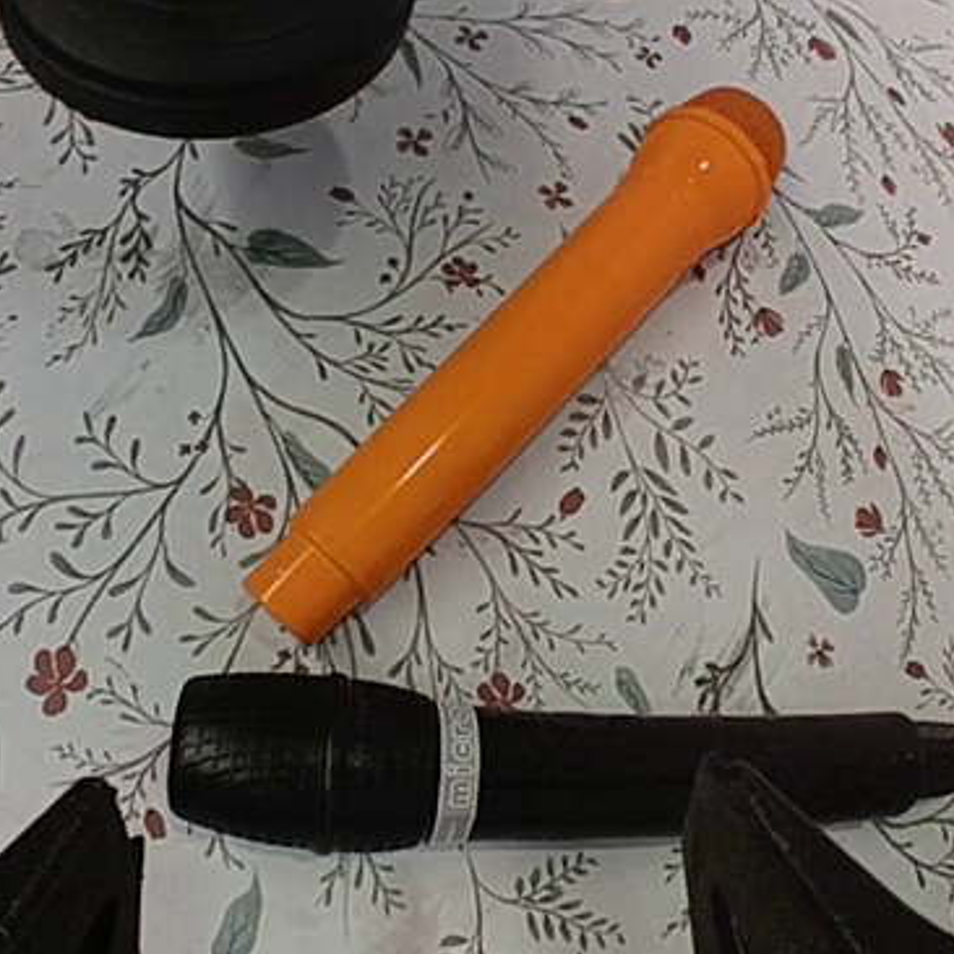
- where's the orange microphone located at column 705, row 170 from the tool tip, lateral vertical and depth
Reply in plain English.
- Along the gripper's own axes, the orange microphone is offset from the fingertips by 0.095 metres to the right, 0.031 metres up and 0.201 metres forward.
